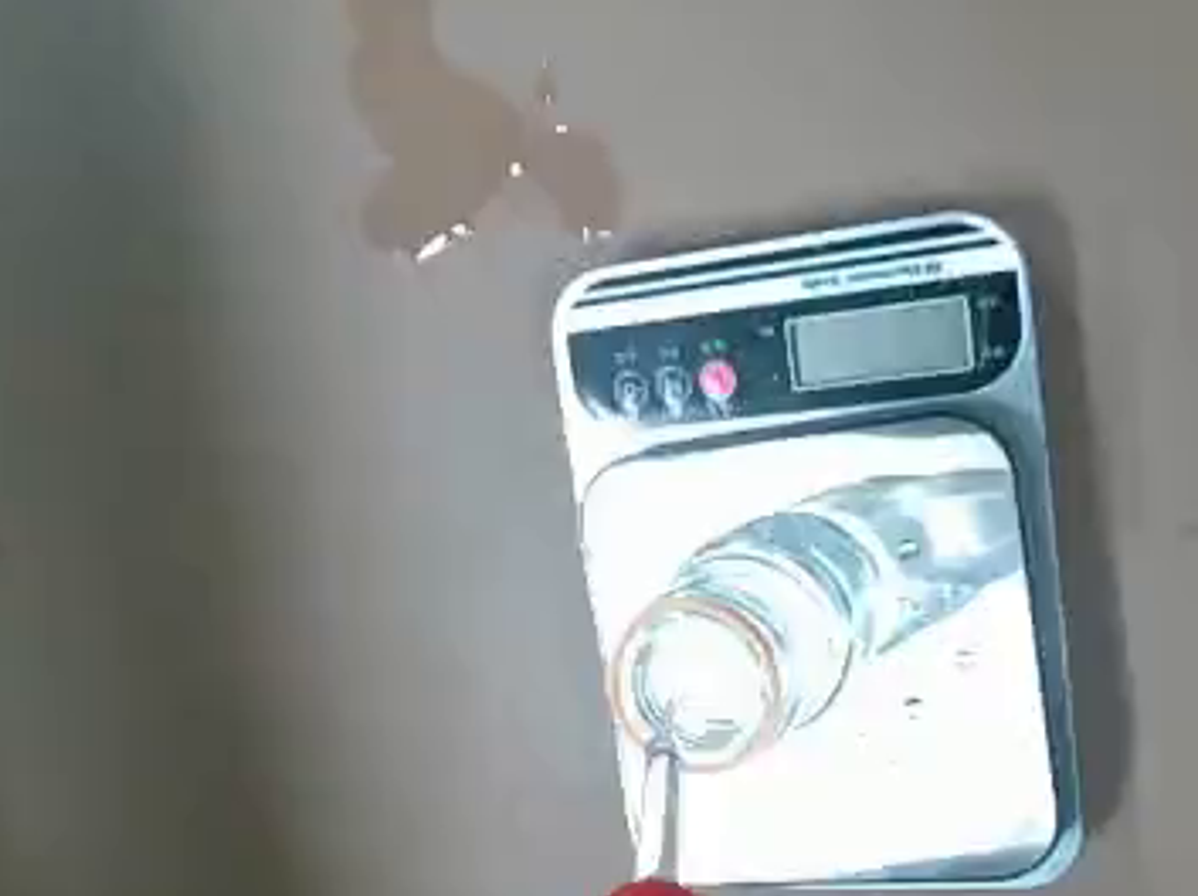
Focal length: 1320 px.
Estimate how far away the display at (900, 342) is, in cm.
39.1
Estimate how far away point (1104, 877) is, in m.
0.42
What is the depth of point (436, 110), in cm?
43.5
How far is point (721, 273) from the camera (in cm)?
39.8
